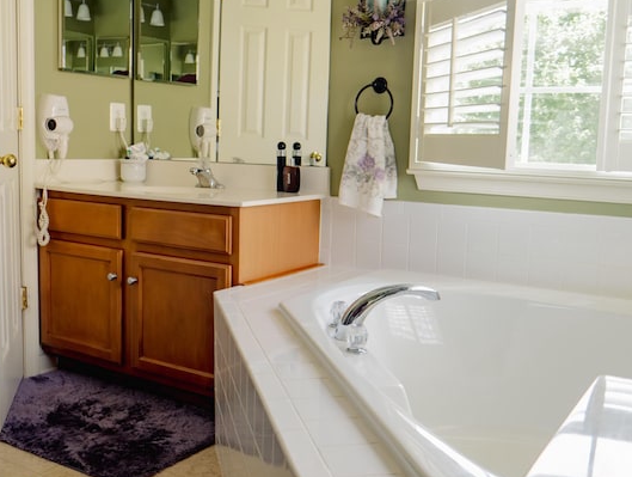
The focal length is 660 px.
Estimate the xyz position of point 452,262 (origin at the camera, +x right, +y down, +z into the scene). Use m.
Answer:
(0.56, 0.10, 2.72)

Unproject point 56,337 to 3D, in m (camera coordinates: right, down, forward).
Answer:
(-1.17, 0.45, 3.01)

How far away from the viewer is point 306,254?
9.58 ft

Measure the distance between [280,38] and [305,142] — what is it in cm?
49

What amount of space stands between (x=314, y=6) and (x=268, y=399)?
2.06 meters

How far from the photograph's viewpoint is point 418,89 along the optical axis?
2.68m

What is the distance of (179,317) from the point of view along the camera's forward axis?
2599 mm

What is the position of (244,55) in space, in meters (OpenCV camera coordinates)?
(-0.33, -0.85, 3.07)

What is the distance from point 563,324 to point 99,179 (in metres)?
2.27

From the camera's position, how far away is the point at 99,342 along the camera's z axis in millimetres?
2866

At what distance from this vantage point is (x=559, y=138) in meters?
2.56

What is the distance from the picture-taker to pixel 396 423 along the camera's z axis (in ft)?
3.90

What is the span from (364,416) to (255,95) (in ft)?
6.84

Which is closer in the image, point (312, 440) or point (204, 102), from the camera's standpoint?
point (312, 440)

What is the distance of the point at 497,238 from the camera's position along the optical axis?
8.54ft

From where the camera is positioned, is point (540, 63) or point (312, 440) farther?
point (540, 63)

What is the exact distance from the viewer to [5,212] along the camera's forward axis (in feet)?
8.35

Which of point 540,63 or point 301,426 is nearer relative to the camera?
point 301,426

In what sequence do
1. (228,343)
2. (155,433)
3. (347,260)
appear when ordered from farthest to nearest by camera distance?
(347,260)
(155,433)
(228,343)

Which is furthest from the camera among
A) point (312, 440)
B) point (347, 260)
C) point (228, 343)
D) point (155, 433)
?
point (347, 260)

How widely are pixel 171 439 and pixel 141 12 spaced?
2106 millimetres

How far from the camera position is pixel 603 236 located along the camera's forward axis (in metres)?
2.39

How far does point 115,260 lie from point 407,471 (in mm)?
1989
